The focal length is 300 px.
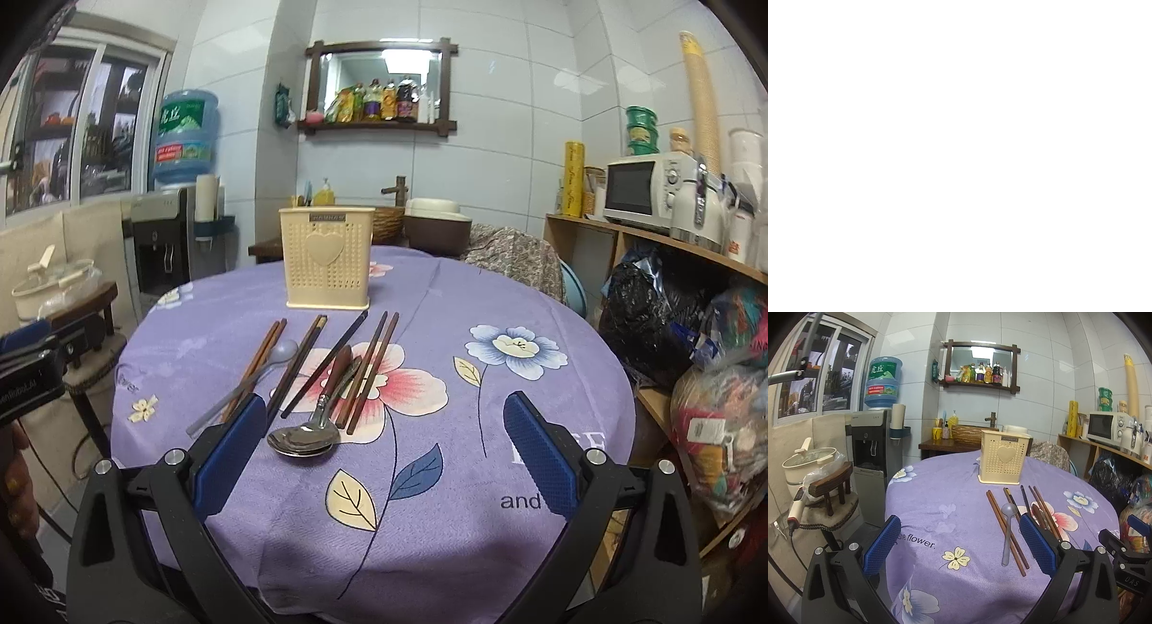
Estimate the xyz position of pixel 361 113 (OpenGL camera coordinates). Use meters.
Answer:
(-0.108, 0.916, -1.162)

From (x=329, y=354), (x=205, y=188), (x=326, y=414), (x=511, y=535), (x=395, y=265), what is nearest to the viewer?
(x=511, y=535)

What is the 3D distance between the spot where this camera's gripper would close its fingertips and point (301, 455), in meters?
0.095

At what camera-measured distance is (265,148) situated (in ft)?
3.372

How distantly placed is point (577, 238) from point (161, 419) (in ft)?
5.420

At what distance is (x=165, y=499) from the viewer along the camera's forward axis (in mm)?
44

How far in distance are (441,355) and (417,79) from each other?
4.698 feet

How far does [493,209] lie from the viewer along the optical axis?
131.6 cm

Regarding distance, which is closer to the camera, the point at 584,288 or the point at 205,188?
the point at 205,188

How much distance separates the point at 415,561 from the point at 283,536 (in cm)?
7.6

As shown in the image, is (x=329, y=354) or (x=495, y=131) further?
(x=495, y=131)

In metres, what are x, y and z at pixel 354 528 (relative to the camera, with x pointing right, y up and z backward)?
(-0.018, -0.127, -0.137)

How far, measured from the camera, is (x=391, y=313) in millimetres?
447

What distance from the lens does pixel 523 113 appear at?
1.112 meters

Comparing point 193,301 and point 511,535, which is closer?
point 511,535

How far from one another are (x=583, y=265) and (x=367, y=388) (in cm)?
138.6

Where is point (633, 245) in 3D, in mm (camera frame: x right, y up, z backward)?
(783, 201, -668)

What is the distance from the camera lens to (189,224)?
33.76 inches

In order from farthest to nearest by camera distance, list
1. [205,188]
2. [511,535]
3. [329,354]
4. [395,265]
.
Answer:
[205,188]
[395,265]
[329,354]
[511,535]

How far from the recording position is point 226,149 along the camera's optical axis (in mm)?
968

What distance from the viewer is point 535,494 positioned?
15.3cm

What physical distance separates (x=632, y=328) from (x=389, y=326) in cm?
65.9

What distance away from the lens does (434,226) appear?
0.908 metres

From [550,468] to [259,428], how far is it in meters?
0.101

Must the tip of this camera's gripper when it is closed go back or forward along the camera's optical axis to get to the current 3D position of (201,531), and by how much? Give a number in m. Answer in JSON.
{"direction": "back", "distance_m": 0.090}

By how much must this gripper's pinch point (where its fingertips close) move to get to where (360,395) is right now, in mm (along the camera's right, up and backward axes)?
(-24, -42, -134)

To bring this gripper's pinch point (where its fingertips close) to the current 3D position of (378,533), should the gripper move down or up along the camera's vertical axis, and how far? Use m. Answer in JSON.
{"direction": "down", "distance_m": 0.092}
